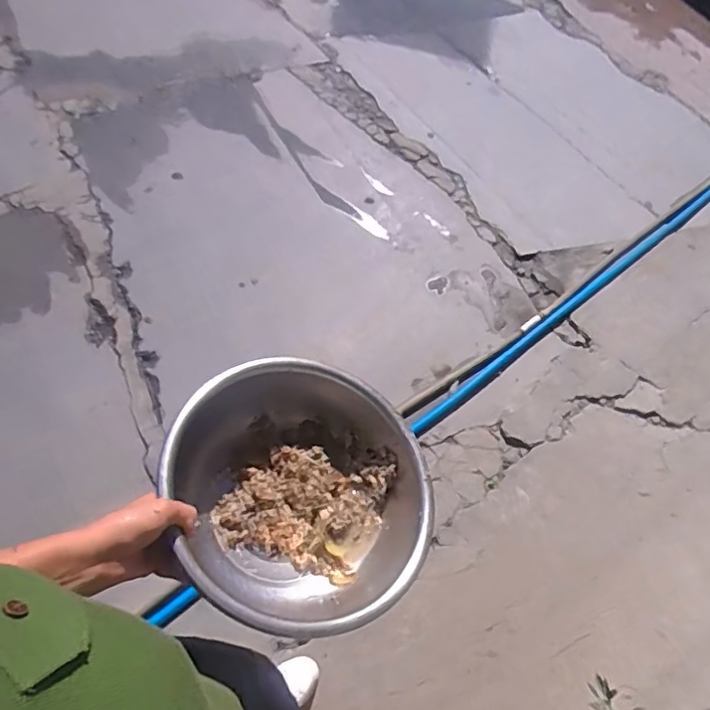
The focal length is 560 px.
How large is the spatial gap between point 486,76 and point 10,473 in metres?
2.476

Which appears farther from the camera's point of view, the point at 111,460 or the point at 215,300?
the point at 215,300

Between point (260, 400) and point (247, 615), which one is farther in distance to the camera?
point (260, 400)

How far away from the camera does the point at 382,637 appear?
4.354 feet

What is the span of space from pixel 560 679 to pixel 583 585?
0.749 ft

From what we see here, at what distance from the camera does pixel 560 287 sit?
6.220ft

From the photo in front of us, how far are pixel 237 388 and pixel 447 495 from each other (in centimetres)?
101.0

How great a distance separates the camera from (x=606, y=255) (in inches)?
77.21

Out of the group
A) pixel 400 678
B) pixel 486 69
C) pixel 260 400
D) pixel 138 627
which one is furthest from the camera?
pixel 486 69

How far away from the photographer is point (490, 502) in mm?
1529

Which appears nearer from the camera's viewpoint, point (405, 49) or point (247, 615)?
point (247, 615)

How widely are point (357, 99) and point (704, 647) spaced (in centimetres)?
221.1

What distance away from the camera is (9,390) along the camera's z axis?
5.640ft

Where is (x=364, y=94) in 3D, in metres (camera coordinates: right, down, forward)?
(0.041, -1.123, 2.410)

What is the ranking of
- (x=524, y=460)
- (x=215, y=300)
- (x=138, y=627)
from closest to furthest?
1. (x=138, y=627)
2. (x=524, y=460)
3. (x=215, y=300)

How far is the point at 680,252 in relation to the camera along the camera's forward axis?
1.985m

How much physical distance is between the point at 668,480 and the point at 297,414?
1.269m

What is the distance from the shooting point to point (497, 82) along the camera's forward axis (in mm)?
2573

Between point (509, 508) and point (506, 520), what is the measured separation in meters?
0.036

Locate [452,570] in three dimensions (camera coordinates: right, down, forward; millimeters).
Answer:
(249, 547, 1416)

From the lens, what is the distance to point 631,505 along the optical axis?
148.8 centimetres

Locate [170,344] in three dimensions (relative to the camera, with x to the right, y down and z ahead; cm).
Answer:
(-59.9, -3.4, 181.2)

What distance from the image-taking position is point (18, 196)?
2158 mm
